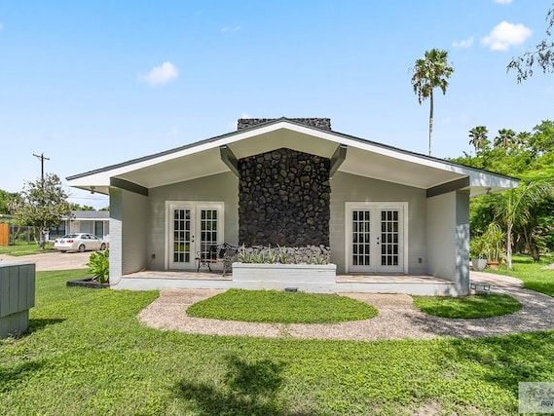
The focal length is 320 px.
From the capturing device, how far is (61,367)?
3531mm

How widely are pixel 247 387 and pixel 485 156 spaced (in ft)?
95.9

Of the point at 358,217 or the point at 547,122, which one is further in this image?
the point at 547,122

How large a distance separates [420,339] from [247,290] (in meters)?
4.20

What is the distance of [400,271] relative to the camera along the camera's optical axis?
956 centimetres

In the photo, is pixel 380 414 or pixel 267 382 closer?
pixel 380 414

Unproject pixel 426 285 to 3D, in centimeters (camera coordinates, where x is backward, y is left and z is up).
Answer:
(-767, -365, -189)

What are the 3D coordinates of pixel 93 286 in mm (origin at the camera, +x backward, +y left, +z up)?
(-8132, 4685, -2017)

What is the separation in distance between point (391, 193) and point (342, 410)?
775 centimetres

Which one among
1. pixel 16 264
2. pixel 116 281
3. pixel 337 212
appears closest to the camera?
pixel 16 264

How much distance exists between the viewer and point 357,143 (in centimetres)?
717

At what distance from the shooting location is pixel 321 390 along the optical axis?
3093 millimetres

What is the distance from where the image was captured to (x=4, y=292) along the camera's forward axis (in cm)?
424

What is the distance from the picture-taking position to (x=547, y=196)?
13.4 meters

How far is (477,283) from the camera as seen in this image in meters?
9.06

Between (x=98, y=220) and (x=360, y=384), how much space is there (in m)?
32.0

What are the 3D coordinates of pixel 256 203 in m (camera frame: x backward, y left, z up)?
(-8.92, 0.57, 0.14)

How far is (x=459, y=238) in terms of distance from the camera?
7583 millimetres

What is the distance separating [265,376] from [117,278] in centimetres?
607

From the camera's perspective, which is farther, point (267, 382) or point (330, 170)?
point (330, 170)

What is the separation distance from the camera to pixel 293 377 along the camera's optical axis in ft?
11.0

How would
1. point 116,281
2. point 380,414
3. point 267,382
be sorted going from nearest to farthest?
1. point 380,414
2. point 267,382
3. point 116,281

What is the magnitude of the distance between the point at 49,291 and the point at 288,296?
577 cm
